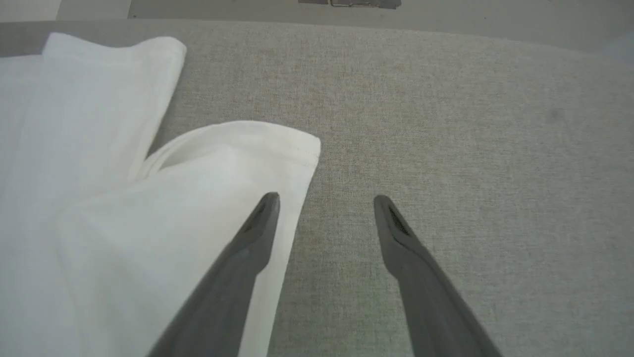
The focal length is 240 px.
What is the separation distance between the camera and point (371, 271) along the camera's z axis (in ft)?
0.418

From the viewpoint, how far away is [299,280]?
0.125 meters

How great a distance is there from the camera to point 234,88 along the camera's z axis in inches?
6.10

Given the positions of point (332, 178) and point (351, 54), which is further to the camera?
point (351, 54)

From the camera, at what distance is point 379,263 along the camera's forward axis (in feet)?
0.423

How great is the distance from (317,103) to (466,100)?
101 millimetres

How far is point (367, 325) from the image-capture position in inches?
4.75

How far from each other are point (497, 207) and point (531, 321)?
65mm

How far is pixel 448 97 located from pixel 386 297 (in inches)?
5.17

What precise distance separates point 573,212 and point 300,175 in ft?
0.580

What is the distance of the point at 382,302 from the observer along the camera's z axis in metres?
0.124

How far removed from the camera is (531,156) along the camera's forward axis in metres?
0.156

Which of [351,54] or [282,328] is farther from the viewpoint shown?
[351,54]

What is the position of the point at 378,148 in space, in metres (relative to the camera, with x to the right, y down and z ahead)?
(0.038, -0.017, 0.147)

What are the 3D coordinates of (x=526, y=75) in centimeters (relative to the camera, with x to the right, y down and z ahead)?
(15.8, -7.6, 17.6)

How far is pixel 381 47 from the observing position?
0.176 m

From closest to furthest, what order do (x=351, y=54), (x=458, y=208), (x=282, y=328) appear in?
(x=282, y=328)
(x=458, y=208)
(x=351, y=54)

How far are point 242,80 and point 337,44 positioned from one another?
7.3 centimetres

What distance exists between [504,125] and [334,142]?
117 mm

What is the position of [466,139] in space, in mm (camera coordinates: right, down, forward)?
(96, -24, 153)

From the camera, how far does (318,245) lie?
130 millimetres

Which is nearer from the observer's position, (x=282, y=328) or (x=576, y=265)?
(x=282, y=328)

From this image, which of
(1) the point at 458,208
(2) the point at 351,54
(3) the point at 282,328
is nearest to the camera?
(3) the point at 282,328
